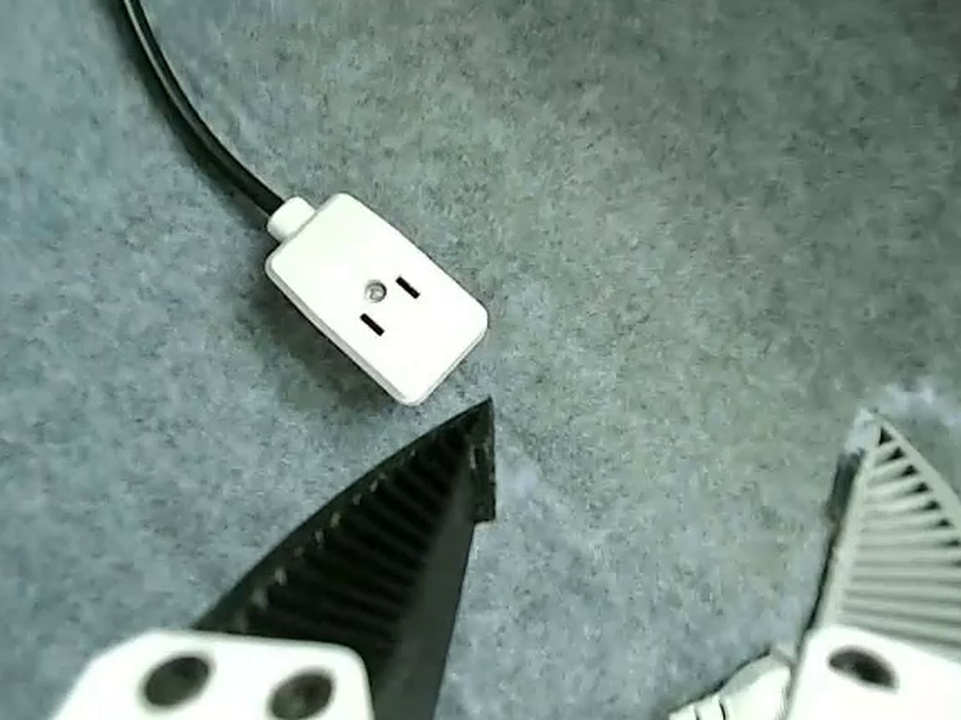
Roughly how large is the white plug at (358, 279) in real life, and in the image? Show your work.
Real span ~ 5.8 cm
Endpoints: (280, 208), (454, 366)
Apparent span = sqrt((454 - 280)**2 + (366 - 208)**2) = 235 px
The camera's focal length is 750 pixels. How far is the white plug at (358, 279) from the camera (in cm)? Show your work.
Depth = focal length * real span / apparent span = 750 * 5.8 / 235 = 18.5 cm
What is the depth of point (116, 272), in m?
0.19
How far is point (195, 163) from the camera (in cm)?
19.8
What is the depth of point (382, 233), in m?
0.18
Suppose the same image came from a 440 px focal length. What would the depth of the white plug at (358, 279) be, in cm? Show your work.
Depth = focal length * real span / apparent span = 440 * 5.8 / 235 = 10.9 cm
